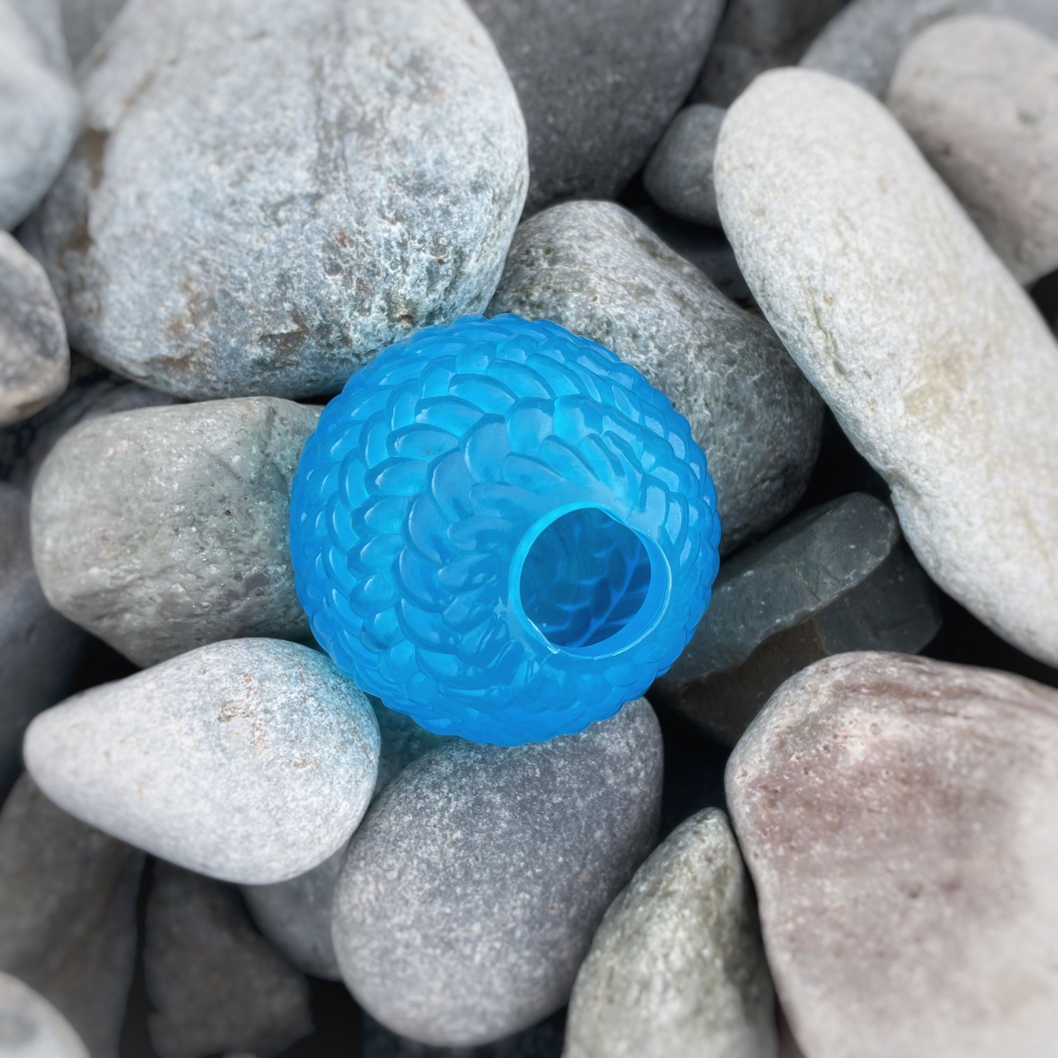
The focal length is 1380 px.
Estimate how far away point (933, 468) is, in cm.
30.7
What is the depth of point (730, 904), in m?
0.284
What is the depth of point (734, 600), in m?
0.322
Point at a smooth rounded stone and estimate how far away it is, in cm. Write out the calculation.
Position in the image: (217, 759)
Edges: (26, 756), (375, 763)
Apparent span = √((375 - 26)² + (763 - 756)²) = 349 px
Actual span ≈ 7.2 cm
Depth = focal length · actual span / apparent span = 1380 · 7.2 / 349 = 28.5 cm
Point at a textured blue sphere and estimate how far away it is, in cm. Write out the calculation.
Position in the image: (502, 531)
Edges: (318, 426), (690, 636)
Apparent span = √((690 - 318)² + (636 - 426)²) = 427 px
Actual span ≈ 8.3 cm
Depth = focal length · actual span / apparent span = 1380 · 8.3 / 427 = 26.8 cm
